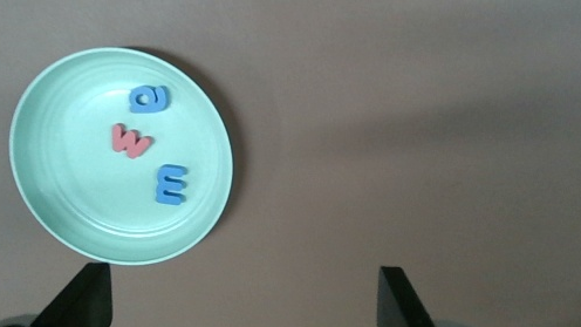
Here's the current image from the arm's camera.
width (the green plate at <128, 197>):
19.9 centimeters
